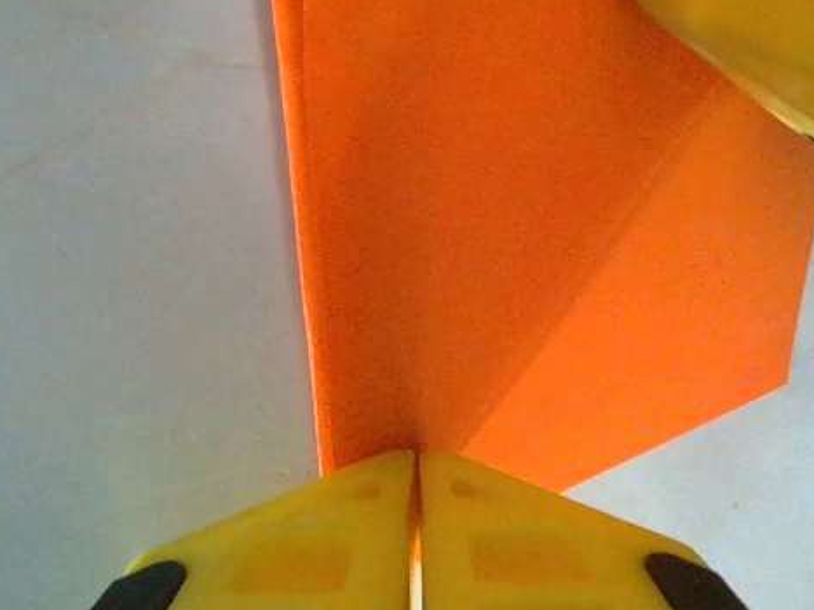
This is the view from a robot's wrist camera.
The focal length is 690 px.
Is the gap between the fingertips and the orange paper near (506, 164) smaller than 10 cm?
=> yes
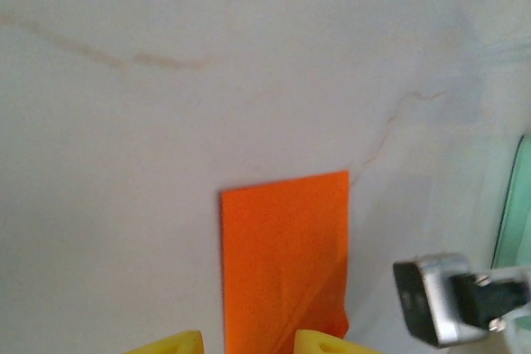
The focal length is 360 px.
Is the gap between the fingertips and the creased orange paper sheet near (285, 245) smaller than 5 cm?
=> no
